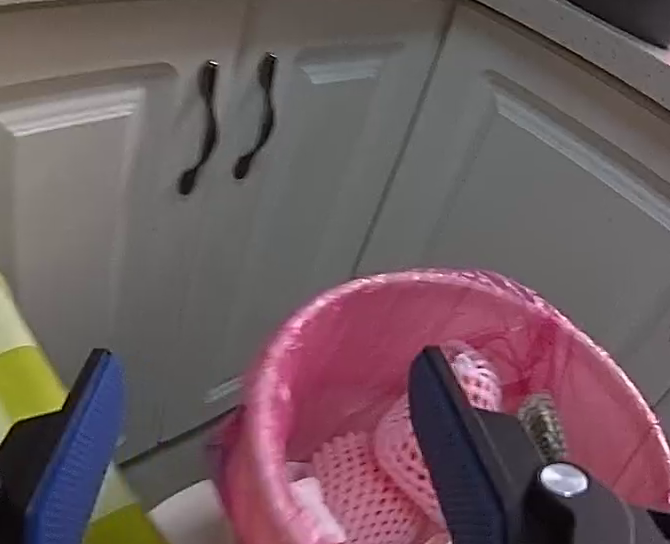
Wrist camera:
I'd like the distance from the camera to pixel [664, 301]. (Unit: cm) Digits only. 60.3
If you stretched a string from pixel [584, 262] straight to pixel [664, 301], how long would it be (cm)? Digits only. 10.4
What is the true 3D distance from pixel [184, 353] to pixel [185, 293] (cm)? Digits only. 11.0
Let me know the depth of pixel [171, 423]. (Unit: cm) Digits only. 81.6
